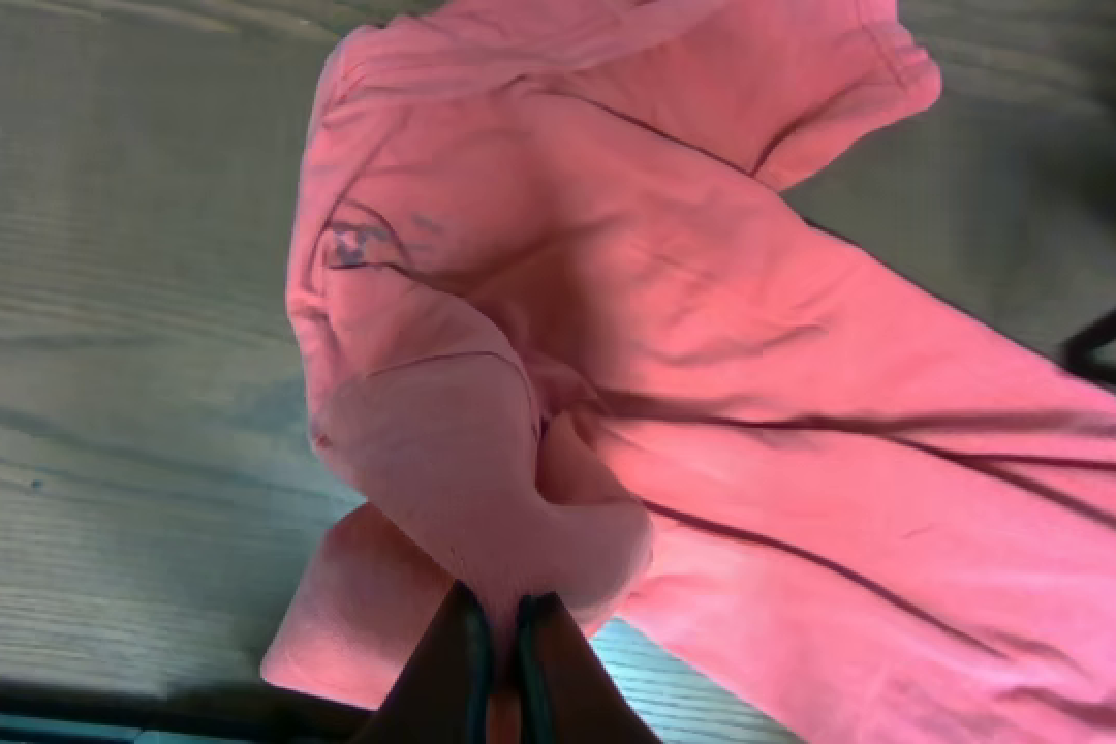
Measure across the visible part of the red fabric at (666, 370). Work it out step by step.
True size ≈ 41.4 cm
Endpoints: (306, 370), (1057, 370)
Apparent size = 1057 - 306 = 751 px
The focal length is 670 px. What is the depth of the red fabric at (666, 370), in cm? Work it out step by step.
Depth = focal length * true size / apparent size = 670 * 41.4 / 751 = 36.9 cm
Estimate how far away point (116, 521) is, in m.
0.375
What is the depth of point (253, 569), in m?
0.373
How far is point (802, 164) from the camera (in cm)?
37.4
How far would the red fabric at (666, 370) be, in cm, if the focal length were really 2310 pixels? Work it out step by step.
Depth = focal length * true size / apparent size = 2310 * 41.4 / 751 = 127.3 cm
